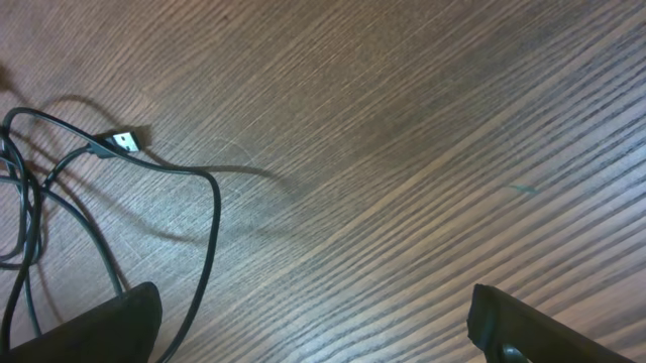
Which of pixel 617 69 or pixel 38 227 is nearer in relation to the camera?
pixel 617 69

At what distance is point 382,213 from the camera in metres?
0.177

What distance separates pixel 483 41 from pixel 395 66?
42 millimetres

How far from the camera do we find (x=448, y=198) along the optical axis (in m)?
0.169

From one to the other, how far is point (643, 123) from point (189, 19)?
8.92 inches

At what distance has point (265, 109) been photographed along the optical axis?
176 mm

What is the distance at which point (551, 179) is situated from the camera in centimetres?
15.9

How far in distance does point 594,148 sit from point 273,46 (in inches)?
6.45

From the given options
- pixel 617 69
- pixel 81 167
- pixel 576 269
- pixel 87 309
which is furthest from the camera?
pixel 87 309

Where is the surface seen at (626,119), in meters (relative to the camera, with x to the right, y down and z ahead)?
(0.140, -0.028, 0.148)

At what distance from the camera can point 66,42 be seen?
0.619 feet

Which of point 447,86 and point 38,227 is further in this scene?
point 38,227

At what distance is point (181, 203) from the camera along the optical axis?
0.646 feet

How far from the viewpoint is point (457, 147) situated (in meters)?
0.163

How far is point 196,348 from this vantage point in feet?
0.712

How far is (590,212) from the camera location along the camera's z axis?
15.9 centimetres

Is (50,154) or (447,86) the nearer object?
(447,86)

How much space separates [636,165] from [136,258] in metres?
0.279

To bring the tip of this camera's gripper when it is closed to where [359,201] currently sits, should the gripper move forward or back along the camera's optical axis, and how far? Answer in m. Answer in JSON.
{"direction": "forward", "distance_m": 0.083}

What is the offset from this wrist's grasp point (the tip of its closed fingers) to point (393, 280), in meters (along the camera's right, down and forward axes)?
(0.041, 0.021, 0.089)

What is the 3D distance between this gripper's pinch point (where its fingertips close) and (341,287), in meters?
0.100

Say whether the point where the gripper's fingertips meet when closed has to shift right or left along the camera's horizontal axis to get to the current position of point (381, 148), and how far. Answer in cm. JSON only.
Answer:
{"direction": "right", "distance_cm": 3.2}

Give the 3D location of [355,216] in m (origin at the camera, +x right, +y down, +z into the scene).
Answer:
(0.020, 0.020, 0.180)

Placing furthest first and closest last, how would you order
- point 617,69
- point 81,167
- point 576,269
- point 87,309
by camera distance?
point 87,309, point 81,167, point 576,269, point 617,69

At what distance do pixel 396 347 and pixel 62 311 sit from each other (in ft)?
0.762

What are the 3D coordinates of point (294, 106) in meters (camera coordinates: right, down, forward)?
(-0.013, -0.039, 0.173)

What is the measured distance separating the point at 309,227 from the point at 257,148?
0.053m
